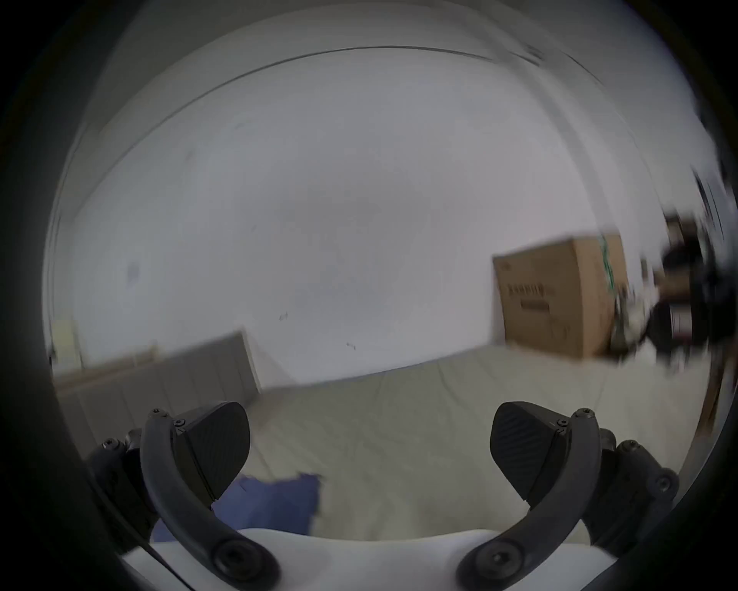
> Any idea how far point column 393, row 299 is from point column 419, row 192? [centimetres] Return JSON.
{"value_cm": 62.6}
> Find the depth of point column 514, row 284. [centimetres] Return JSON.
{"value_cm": 101.4}
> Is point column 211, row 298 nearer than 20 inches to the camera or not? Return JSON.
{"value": false}
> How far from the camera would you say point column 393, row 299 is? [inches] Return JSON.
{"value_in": 44.9}
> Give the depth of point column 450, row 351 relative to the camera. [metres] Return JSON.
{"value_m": 1.160}
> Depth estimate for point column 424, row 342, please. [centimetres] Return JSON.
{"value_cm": 115.2}
